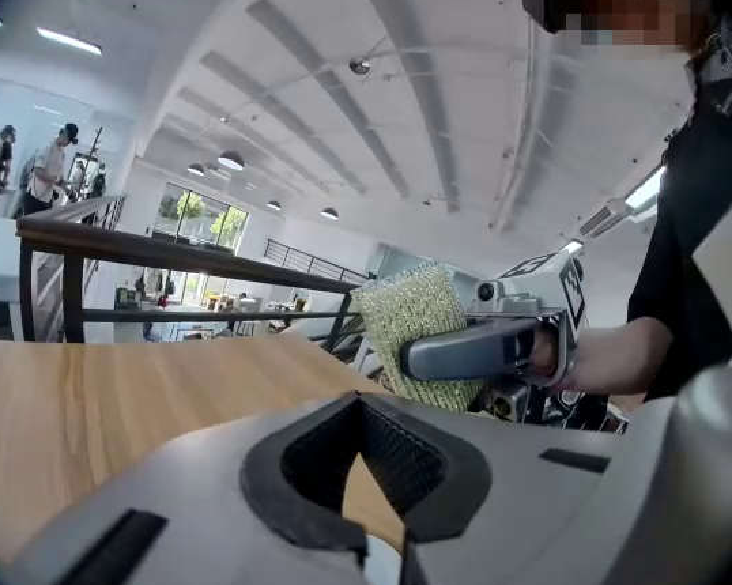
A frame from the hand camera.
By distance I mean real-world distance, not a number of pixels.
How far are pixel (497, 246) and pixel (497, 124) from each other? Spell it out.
three hundred thirty-two centimetres
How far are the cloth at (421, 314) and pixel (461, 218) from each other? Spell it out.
five hundred eighty-five centimetres
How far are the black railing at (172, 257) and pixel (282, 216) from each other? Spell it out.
seven hundred eleven centimetres
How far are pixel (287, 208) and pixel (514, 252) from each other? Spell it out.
seven hundred eighteen centimetres
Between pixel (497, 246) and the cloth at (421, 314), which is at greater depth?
pixel (497, 246)
